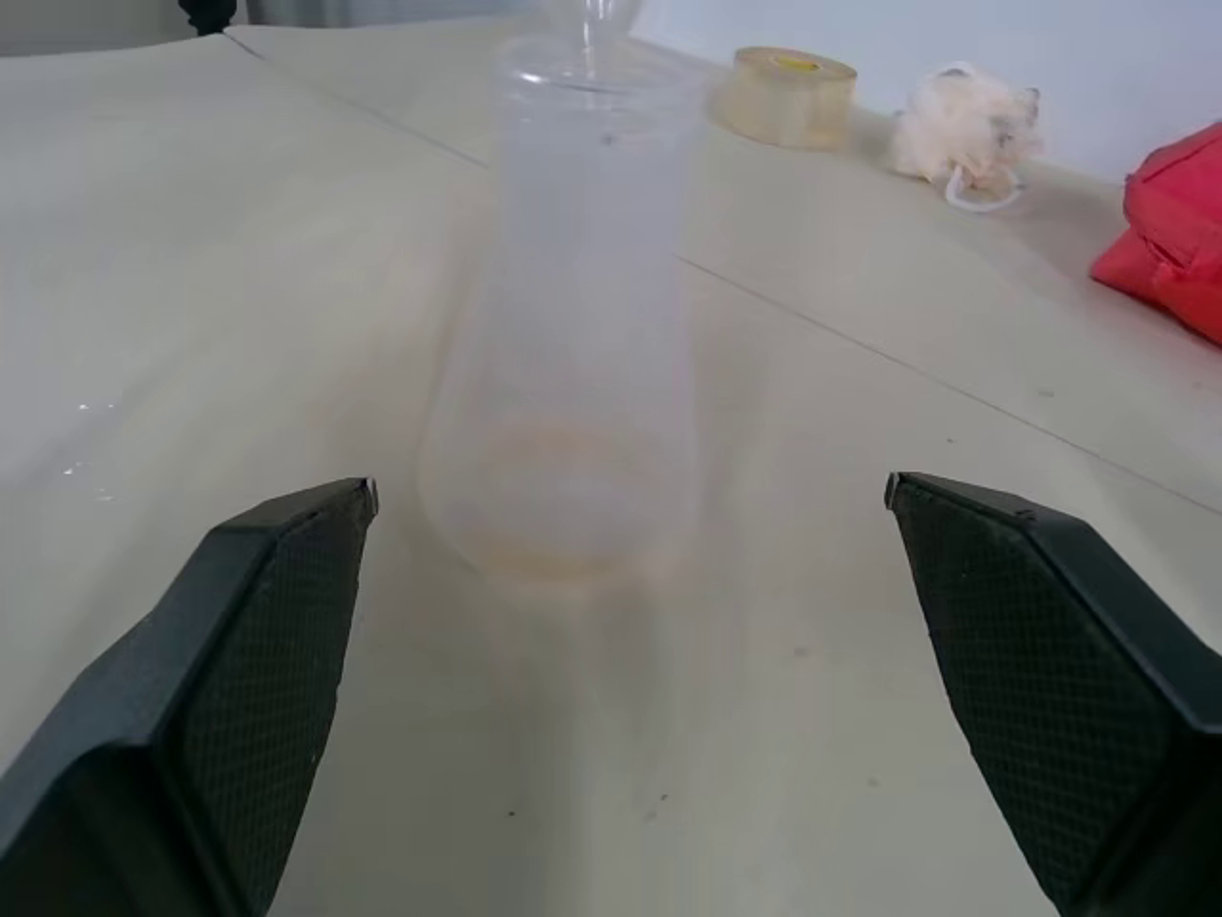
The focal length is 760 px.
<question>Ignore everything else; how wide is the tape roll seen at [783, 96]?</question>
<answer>10.0 cm</answer>
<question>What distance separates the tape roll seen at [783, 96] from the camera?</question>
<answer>56.5 cm</answer>
